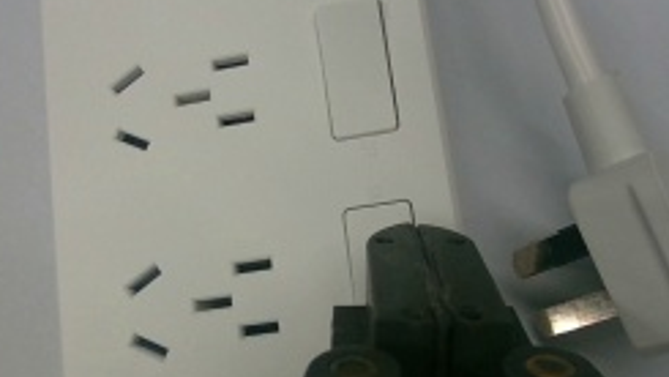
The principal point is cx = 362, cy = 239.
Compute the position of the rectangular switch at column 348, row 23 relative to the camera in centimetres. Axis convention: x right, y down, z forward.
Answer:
-0.3, -4.5, 12.4
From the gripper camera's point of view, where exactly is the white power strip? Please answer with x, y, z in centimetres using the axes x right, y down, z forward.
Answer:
-2.3, -2.2, 12.4
